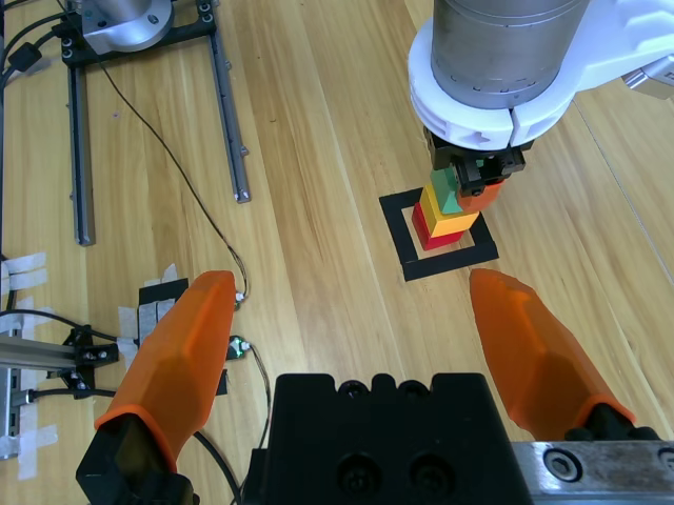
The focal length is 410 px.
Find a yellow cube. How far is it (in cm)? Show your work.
Pixel: (440, 223)
Edge pixels: (420, 204), (464, 230)
Apparent size = √((464 - 420)² + (230 - 204)²) = 51 px
Actual size ≈ 4.8 cm
Depth = focal length × actual size / apparent size = 410 × 4.8 / 51 = 38.6 cm
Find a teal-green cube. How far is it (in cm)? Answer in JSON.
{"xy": [443, 179], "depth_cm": 32.1}
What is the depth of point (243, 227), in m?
0.467
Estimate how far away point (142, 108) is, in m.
0.530
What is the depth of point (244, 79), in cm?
53.2
